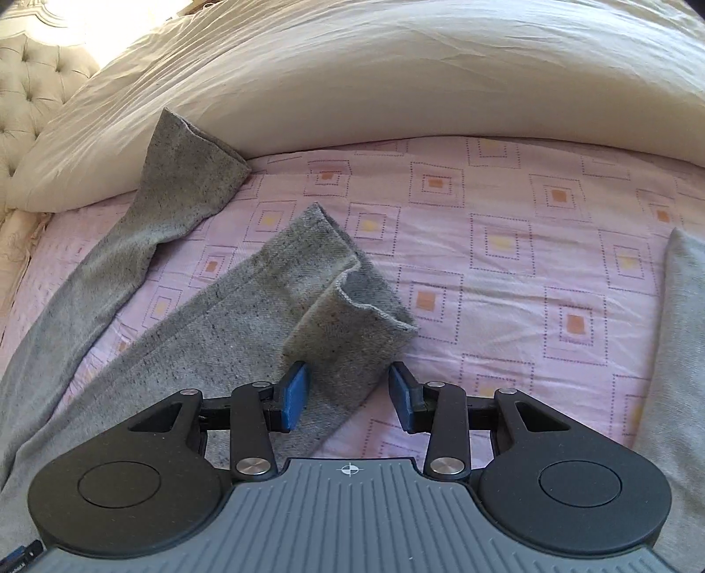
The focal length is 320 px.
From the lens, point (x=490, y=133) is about 0.195 metres away.
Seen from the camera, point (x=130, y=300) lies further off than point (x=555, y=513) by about 0.205 metres.
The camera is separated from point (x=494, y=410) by 0.085 metres.
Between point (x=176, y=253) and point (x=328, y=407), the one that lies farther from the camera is point (x=176, y=253).
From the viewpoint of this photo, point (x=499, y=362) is 0.134 metres away.
